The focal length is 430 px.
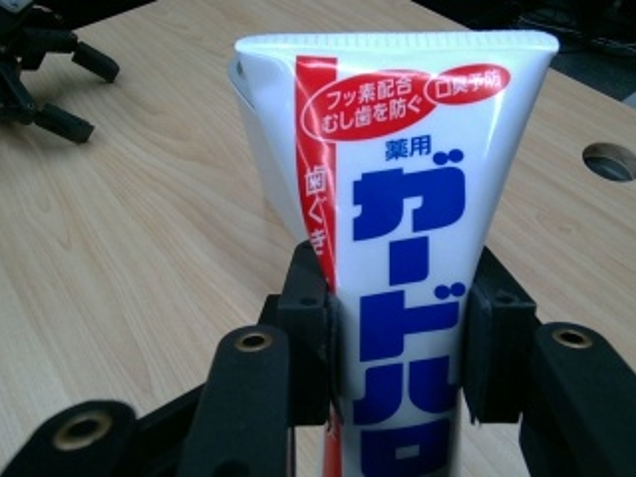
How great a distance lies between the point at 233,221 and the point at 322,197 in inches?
10.98

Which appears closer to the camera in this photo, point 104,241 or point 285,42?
point 285,42

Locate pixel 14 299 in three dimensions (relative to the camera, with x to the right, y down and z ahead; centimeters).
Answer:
(-21.1, 4.3, 31.9)

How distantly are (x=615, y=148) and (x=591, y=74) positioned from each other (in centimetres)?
145.1

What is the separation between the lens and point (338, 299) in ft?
0.260

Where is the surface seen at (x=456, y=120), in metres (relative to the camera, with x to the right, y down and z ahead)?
(0.023, -0.020, 0.070)

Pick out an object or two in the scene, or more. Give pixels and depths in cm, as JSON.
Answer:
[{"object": "toothpaste tube", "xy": [410, 227], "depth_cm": 7.5}]

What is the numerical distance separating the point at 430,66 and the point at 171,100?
1.399 ft

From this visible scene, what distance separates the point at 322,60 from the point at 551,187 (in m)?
0.337

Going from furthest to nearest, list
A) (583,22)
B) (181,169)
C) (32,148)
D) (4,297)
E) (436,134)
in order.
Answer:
(583,22)
(32,148)
(181,169)
(4,297)
(436,134)

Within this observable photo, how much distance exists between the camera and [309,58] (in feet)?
0.228

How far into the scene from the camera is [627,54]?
1548 mm

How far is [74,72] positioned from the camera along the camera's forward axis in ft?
1.594

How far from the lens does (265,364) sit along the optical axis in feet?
0.209

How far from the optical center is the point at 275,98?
73 mm

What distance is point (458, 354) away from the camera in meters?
0.082

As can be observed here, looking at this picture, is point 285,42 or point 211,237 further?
point 211,237

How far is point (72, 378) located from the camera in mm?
280
